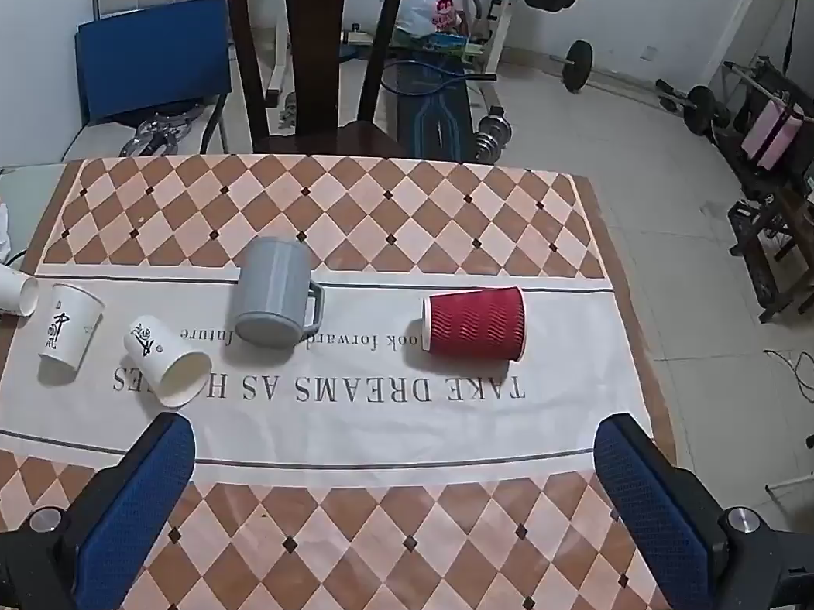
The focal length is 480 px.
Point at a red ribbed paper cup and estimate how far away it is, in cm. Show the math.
Pixel: (482, 322)
Opposite edges: (423, 323), (524, 323)
Size in pixels = 524 - 423 = 101 px
Actual size: about 11.0 cm
Distance = focal length * actual size / size in pixels = 480 * 11.0 / 101 = 52.3 cm
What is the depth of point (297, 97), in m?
1.143
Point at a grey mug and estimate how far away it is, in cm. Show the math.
Pixel: (275, 287)
Opposite edges: (270, 348), (288, 240)
Size in pixels = sqrt((288 - 270)^2 + (348 - 240)^2) = 109 px
Actual size: about 12.0 cm
Distance = focal length * actual size / size in pixels = 480 * 12.0 / 109 = 52.8 cm
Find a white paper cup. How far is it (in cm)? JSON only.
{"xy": [176, 371], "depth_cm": 46.5}
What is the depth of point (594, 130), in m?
2.159
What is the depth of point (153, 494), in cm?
8.6
